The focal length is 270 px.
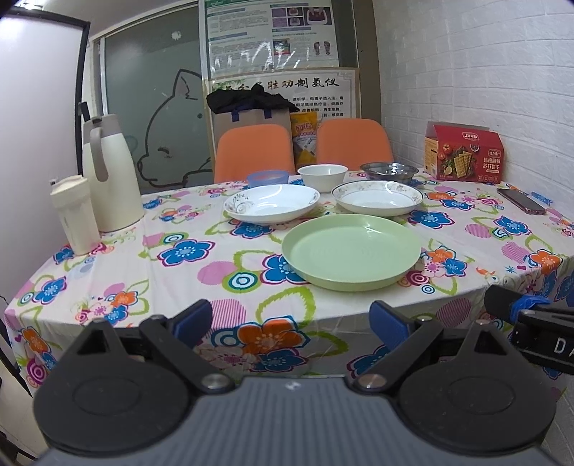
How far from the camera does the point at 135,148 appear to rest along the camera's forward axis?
59.95 inches

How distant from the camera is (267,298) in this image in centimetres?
27.8

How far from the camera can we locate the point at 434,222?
16.28 inches

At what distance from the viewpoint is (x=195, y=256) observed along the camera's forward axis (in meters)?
0.370

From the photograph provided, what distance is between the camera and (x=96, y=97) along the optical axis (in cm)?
130.3

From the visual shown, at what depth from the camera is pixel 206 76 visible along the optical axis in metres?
1.345

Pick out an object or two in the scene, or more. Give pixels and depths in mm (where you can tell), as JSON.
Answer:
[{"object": "red box", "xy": [465, 152], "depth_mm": 598}, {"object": "cup", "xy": [74, 212], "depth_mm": 359}, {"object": "cream jug", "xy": [109, 172], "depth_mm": 442}, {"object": "green plate", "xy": [352, 251], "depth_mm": 352}, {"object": "phone", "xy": [522, 201], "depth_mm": 455}, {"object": "blue bowl", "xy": [267, 177]}]

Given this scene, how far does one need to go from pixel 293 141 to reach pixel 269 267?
49.96 inches

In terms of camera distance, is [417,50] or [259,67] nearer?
[417,50]

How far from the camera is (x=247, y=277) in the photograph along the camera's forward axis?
0.314m

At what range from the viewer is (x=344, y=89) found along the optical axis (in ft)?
4.705

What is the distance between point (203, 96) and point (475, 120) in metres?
1.471

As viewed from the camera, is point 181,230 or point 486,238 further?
point 181,230

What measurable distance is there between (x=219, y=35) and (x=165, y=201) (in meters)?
1.277

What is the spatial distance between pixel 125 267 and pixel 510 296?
1.474 ft

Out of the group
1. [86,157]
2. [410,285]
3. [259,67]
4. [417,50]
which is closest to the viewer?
[410,285]

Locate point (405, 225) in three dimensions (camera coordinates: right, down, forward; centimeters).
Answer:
(17.6, -2.1, 40.6)

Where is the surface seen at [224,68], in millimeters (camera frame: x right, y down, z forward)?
(-437, -1025, 1332)
